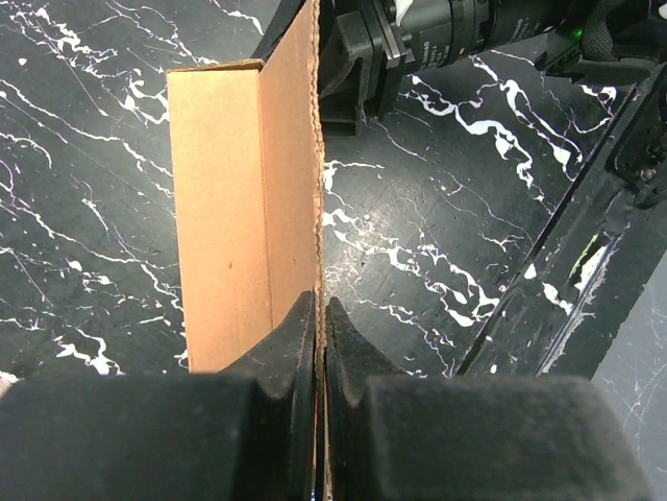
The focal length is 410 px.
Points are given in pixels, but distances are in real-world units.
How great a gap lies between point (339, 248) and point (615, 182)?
28.0cm

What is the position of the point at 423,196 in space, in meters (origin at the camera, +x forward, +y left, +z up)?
(0.348, -0.083, 0.048)

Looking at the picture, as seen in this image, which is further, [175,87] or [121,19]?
[121,19]

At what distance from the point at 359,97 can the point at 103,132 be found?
0.623ft

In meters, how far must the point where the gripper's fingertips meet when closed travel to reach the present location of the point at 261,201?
0.075

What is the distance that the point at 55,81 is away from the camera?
0.288 m

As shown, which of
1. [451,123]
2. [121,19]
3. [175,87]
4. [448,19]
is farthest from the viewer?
[451,123]

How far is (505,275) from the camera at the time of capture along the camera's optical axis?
0.367 metres

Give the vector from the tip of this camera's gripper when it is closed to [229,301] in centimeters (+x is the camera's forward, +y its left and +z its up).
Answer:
(5.0, 4.5, -0.4)

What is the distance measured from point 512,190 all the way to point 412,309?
141mm

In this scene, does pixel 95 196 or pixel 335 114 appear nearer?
pixel 335 114

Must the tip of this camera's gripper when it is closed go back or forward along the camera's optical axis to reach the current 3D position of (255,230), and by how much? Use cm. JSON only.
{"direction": "forward", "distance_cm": 5.2}

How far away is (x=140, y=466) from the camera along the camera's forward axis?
0.029 meters

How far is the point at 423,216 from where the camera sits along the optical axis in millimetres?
348

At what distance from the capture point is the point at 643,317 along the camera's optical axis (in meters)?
0.399

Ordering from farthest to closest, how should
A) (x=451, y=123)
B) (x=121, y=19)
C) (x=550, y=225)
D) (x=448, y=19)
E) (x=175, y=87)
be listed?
(x=550, y=225) > (x=451, y=123) > (x=121, y=19) > (x=448, y=19) > (x=175, y=87)

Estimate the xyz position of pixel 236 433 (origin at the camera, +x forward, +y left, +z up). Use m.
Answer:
(0.033, 0.007, -0.015)

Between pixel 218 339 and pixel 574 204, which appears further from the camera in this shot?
pixel 574 204

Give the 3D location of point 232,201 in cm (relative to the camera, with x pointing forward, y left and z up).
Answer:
(20.0, 4.5, 2.5)

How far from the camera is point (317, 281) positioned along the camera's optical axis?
126 mm

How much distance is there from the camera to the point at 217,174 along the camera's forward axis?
0.655 ft

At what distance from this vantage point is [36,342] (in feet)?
0.954

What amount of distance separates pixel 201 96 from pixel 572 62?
0.213 meters

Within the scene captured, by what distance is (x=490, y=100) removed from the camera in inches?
14.06

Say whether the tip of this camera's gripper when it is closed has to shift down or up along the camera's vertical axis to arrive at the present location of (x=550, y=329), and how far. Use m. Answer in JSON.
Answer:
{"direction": "down", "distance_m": 0.052}

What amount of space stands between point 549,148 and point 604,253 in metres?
0.116

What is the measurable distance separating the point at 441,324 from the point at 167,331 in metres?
0.226
